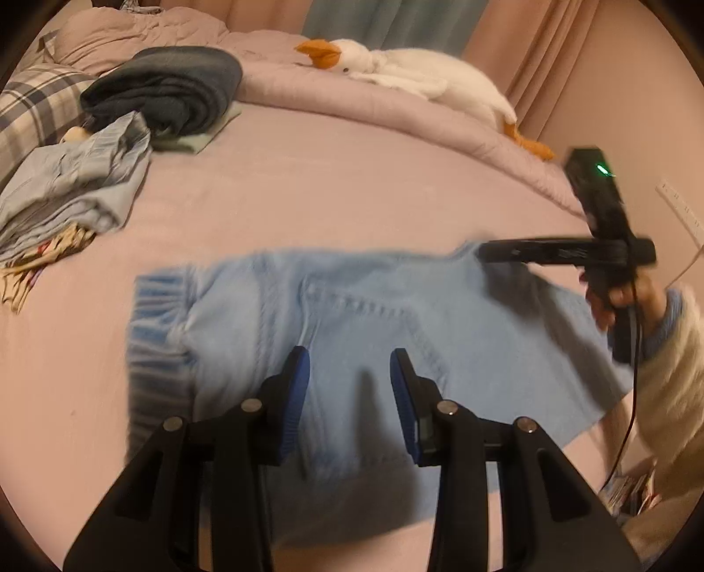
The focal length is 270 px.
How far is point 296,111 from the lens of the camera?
15.31 inches

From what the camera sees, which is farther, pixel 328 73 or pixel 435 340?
pixel 328 73

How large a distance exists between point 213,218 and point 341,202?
117 millimetres

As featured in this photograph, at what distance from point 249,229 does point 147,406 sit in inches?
5.86

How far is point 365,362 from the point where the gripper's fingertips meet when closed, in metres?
0.009

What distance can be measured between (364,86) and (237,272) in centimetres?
49.6

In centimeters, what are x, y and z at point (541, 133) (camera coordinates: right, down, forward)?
(111.4, -91.9, 112.8)

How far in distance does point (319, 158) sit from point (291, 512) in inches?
12.83

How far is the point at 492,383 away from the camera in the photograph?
0.161m

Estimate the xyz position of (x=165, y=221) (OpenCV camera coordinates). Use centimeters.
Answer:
(-14.6, -5.1, 16.7)

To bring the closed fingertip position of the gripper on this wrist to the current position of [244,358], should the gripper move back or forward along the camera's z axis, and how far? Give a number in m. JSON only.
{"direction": "back", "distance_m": 0.042}

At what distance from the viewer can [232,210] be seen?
19.6 cm

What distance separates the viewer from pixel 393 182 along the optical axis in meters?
0.308

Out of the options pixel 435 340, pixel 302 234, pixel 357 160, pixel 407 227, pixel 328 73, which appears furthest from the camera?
pixel 328 73

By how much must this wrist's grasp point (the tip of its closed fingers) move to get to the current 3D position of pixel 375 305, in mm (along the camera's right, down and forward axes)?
(12, -25, 26)

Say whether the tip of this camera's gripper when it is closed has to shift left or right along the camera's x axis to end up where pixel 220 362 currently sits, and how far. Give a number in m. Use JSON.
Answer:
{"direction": "left", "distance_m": 0.046}

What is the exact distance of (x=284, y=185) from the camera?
0.238m

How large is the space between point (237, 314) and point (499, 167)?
0.641 m

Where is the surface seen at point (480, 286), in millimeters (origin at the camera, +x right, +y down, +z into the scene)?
(107, -2, 214)

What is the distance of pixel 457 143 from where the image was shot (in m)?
0.480

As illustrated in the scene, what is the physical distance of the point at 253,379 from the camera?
0.088m

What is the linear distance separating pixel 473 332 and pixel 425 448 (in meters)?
0.136

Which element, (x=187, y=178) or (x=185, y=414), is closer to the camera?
(x=185, y=414)

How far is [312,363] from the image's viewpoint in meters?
0.123

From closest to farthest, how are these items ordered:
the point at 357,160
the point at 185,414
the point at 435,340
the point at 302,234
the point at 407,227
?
the point at 185,414 < the point at 435,340 < the point at 302,234 < the point at 407,227 < the point at 357,160

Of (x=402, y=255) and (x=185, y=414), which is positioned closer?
(x=185, y=414)

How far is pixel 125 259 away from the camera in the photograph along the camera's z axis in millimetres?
135
